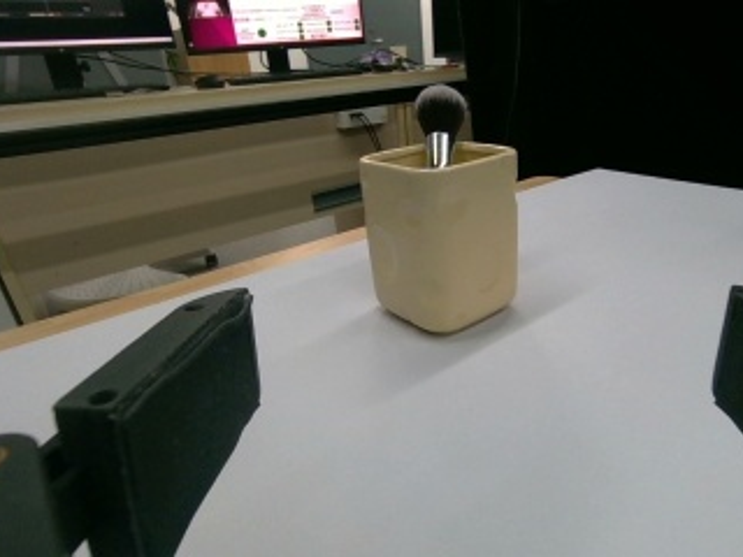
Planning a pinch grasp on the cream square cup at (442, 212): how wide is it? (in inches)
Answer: That'd be about 3.9 inches.
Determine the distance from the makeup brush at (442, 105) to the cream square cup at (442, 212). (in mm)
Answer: About 96 millimetres.
